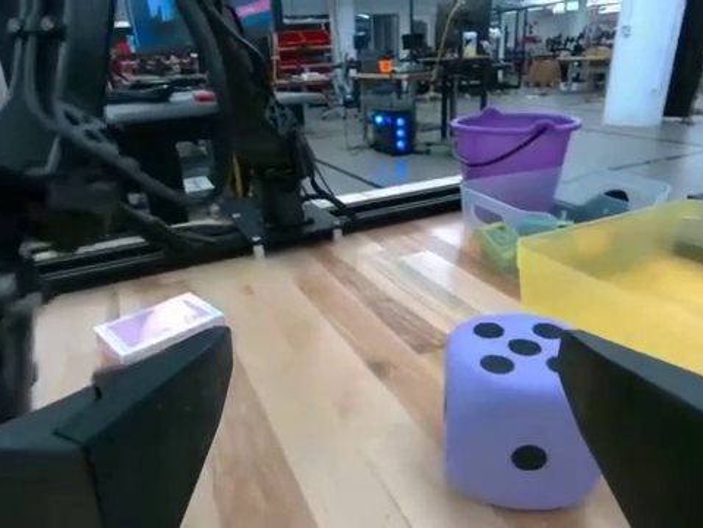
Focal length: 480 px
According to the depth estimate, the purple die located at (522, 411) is 22.5 cm from the camera.
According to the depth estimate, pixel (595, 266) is 48.1 cm from the camera.
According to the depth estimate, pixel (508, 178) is 58.3 cm from the camera.
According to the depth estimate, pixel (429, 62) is 482.5 cm from the camera.
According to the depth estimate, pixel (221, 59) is 46.4 cm from the camera.
